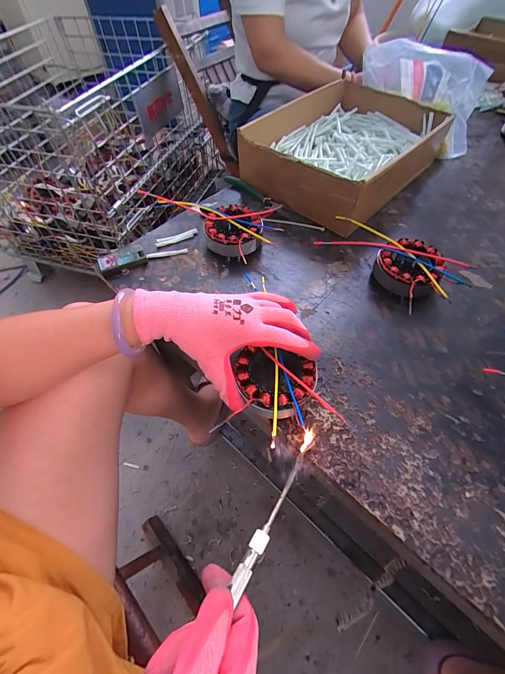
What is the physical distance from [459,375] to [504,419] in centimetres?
5.9

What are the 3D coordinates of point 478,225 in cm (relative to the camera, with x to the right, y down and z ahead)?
(37.4, -18.4, 50.8)

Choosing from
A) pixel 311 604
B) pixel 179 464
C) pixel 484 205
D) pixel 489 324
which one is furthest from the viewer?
pixel 179 464

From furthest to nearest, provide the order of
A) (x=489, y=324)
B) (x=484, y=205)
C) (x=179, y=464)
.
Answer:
1. (x=179, y=464)
2. (x=484, y=205)
3. (x=489, y=324)

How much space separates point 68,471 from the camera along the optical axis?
334mm

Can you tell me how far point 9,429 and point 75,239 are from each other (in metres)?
0.88

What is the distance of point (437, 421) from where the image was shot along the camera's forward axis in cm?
32.6

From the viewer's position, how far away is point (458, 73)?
1.673 feet

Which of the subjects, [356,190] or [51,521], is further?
[356,190]

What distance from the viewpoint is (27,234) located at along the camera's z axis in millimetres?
1055

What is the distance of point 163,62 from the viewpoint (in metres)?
1.03

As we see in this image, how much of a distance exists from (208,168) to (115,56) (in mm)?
626

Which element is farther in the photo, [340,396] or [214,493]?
[214,493]

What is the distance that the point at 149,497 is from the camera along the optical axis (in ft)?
2.61

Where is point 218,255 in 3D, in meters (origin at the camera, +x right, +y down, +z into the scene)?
(-0.051, -0.123, 0.463)

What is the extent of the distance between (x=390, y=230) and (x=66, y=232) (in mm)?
975

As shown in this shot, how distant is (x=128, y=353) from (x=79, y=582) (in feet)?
0.80

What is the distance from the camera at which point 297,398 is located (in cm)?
30.6

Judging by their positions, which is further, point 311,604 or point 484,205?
point 311,604

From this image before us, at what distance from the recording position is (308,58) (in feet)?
2.53

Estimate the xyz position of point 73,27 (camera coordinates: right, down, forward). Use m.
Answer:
(-0.740, -1.280, 1.271)

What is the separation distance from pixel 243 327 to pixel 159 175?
96.5 centimetres

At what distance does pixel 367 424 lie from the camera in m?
0.33
